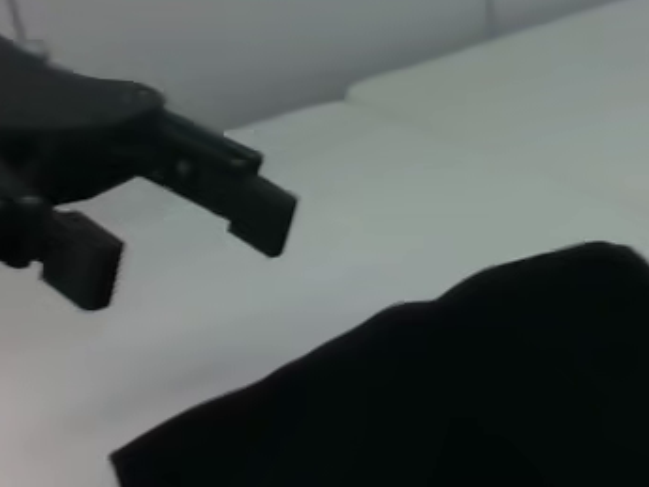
The distance from the camera to point x=170, y=339 comes out to 58.3 cm.
The camera's distance to point x=49, y=49 is greater than its distance to point x=209, y=241 by 19.2 cm.
The distance from the camera to point x=414, y=38 is 102.1 cm.
The distance between the lens and point x=292, y=390 is 47.7 cm.
Between point x=386, y=83 and point x=85, y=386, the one that comes first in depth is point x=85, y=386.
Straight-line distance, point x=170, y=339 to point x=49, y=49: 38.5 cm.
The distance separating point x=209, y=241 and point x=292, y=390 is roughly 23.1 cm.
